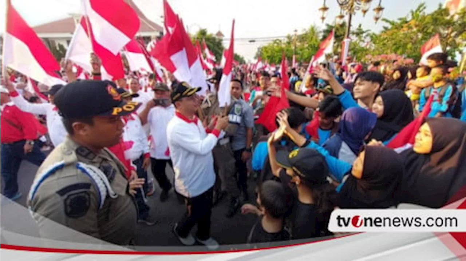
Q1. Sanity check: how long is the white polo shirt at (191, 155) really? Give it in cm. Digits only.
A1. 73.7

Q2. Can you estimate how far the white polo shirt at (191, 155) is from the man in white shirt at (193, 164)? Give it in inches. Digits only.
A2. 3.7

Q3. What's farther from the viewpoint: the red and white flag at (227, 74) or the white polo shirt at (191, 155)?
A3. red and white flag

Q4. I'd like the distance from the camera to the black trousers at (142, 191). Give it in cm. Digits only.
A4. 356.0

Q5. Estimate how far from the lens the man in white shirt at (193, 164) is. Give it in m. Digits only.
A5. 2.766

